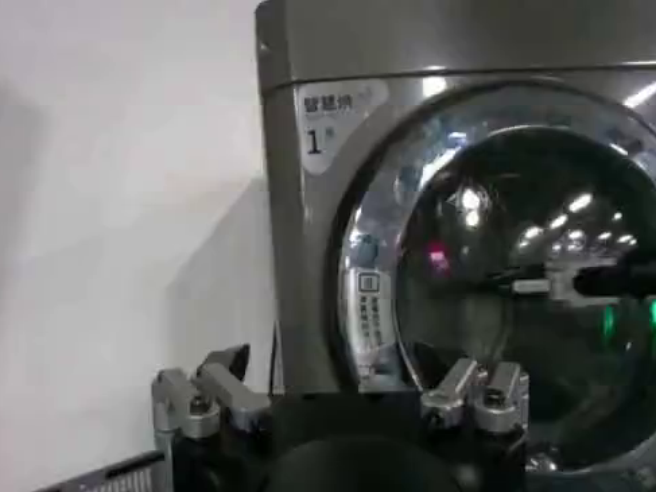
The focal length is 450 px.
Q1. Looking at this photo, what's the depth of the spot at (134, 361)? Reply in plain English.
A1. From the lens, the spot at (134, 361) is about 4.2 feet away.

Q2. Check which of the spot at (12, 135) and the spot at (342, 24) is farther from the camera. Reply in plain English.
A2. Given the spot at (12, 135) and the spot at (342, 24), the farther one from the lens is the spot at (12, 135).

Q3. Could you estimate how far the spot at (47, 69) is from the camera? Reply in plain English.
A3. From where the picture was taken, the spot at (47, 69) is about 4.5 feet away.

Q4. Is it the spot at (287, 185) or the spot at (4, 177) that's closer to the camera? Reply in plain English.
A4. Comparing the spot at (287, 185) and the spot at (4, 177), the smaller distance from the camera belongs to the spot at (287, 185).

Q5. how far apart the spot at (287, 185) and the spot at (342, 24)
Reply in plain English.
A5. Measured point to point, the spot at (287, 185) and the spot at (342, 24) are 0.8 feet apart.

